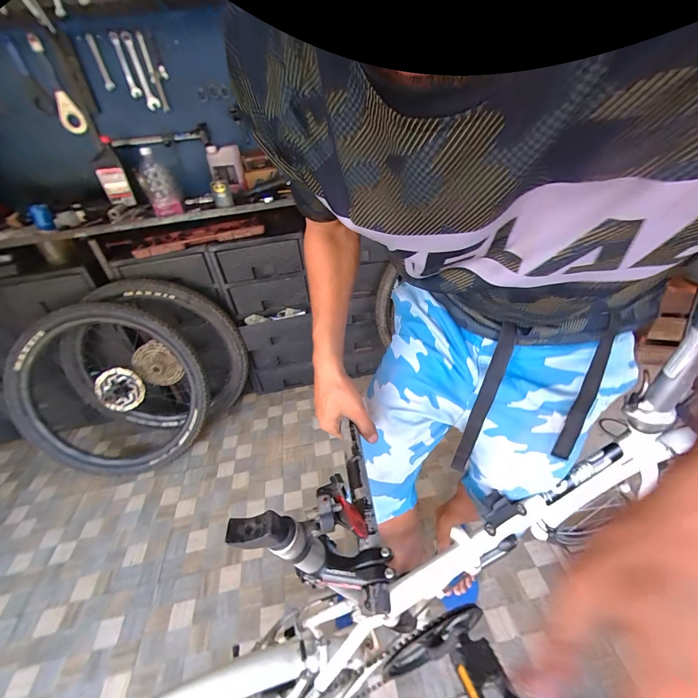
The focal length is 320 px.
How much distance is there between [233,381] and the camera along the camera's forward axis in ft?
4.646

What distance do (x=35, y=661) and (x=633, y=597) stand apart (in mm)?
1411

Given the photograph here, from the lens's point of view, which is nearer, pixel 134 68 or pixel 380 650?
pixel 380 650

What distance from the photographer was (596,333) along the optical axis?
417 millimetres

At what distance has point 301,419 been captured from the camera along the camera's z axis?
1.455 m

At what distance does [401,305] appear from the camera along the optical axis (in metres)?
0.586

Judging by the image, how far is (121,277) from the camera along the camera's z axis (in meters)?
1.217

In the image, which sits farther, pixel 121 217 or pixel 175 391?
pixel 175 391

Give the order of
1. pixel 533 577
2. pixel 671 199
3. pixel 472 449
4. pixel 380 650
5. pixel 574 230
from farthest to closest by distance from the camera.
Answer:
pixel 533 577 → pixel 380 650 → pixel 472 449 → pixel 574 230 → pixel 671 199

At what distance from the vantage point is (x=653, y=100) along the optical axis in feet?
0.442

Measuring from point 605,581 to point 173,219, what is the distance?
1.348m

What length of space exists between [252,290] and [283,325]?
192 millimetres

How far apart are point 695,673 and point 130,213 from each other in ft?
5.213

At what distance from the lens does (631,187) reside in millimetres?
169

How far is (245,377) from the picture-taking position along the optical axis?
4.706 feet

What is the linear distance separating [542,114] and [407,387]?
1.405ft

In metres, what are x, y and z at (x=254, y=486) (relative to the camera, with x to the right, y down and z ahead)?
(-0.355, 0.516, 1.213)

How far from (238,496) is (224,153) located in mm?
1321

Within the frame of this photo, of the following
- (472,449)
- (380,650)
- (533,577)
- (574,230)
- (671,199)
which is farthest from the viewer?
(533,577)

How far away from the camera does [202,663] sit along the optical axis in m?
0.841

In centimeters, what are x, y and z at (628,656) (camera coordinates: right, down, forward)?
(13.3, 14.7, 15.5)

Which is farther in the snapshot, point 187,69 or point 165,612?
point 187,69

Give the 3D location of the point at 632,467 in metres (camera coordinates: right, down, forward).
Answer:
(0.569, 0.238, 0.650)
